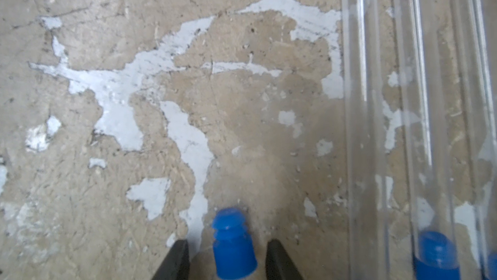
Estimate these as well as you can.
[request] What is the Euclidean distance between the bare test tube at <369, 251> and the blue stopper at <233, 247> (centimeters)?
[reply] About 6.9 cm.
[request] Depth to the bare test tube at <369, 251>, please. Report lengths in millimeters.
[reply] About 114 mm.
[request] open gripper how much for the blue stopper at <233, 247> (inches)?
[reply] About 0.6 in.
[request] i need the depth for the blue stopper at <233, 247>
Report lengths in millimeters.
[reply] About 91 mm.
